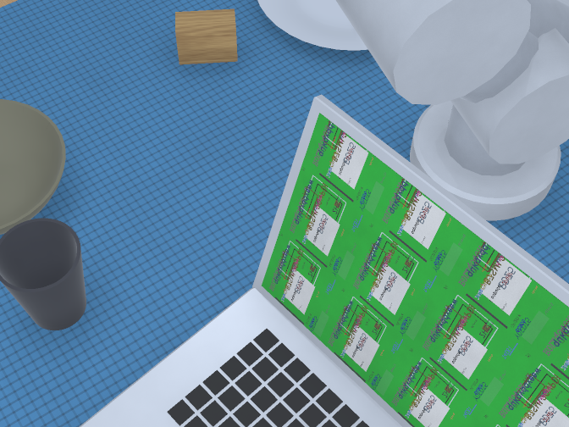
the block seen at 206,36 or the cup seen at 41,266 nearer camera: the cup
distance camera to pixel 95,421: 69.6 centimeters
depth at pixel 383,118: 90.1 centimeters
sensor-to-pixel 359,156 distance: 62.3 centimeters
pixel 549,402 depth from viewpoint: 58.3 centimeters
measured distance the cup seen at 41,266 to pixel 95,421: 14.9 centimeters
lens-to-pixel 516,409 distance: 60.5 centimeters
